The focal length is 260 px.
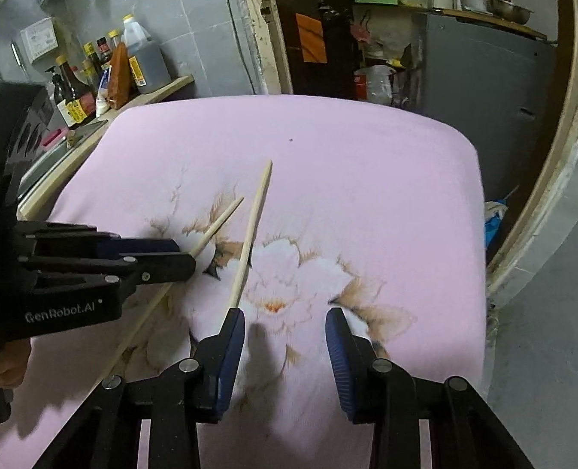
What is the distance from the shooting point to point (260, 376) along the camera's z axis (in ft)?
0.376

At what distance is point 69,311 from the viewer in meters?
0.072

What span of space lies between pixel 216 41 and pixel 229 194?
21.06 inches

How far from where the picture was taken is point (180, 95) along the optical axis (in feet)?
2.097

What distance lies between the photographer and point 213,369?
76 millimetres

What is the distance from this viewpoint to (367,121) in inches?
9.13

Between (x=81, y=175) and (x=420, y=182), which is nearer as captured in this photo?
(x=420, y=182)

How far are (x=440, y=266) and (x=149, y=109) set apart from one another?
0.398m

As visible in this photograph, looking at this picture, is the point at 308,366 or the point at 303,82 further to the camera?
the point at 303,82

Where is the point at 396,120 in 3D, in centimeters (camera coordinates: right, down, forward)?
(10.5, -11.3, 22.6)

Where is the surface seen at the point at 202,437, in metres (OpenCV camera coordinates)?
(-0.041, 0.097, 0.093)

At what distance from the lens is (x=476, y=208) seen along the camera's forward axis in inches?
6.08

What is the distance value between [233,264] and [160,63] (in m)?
0.666

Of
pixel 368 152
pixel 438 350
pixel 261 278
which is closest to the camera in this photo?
pixel 438 350

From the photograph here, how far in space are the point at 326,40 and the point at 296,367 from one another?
4.534 ft

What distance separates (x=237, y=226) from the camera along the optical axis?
0.186 m

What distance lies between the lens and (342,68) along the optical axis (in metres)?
1.124

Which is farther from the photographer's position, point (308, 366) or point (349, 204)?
point (349, 204)

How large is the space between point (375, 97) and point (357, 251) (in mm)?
1389

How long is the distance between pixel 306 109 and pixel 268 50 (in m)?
0.382

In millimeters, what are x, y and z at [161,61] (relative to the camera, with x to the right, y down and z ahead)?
(-327, -463, 524)

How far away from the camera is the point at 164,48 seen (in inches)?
21.17

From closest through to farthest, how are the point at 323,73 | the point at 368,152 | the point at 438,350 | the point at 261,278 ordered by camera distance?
the point at 438,350 < the point at 261,278 < the point at 368,152 < the point at 323,73
